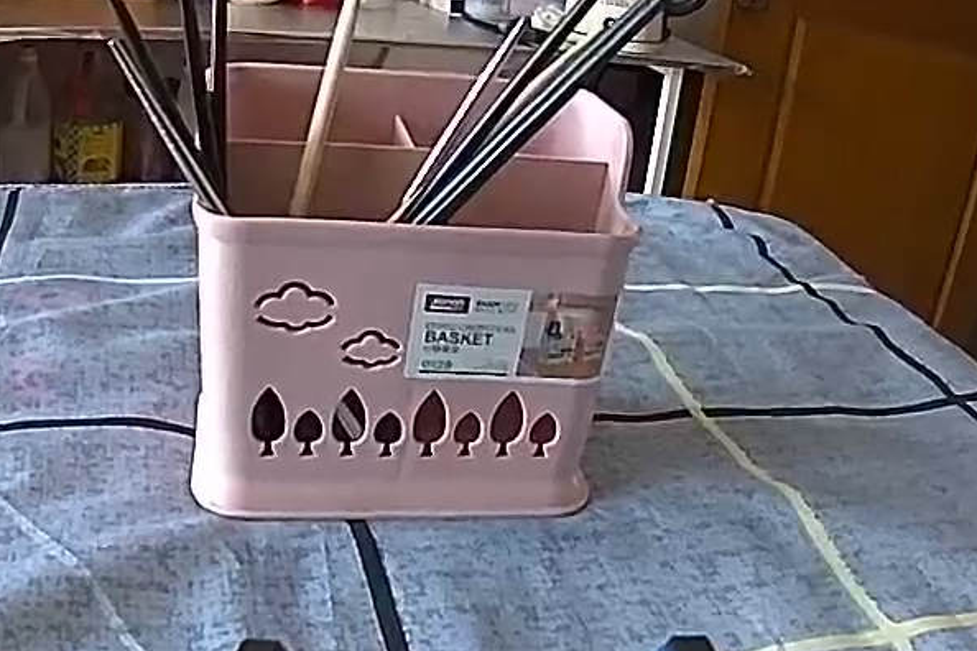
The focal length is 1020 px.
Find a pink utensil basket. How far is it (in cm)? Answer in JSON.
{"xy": [377, 367], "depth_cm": 33.3}
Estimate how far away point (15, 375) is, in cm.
39.7
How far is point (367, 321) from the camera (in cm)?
32.4
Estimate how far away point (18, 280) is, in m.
0.491
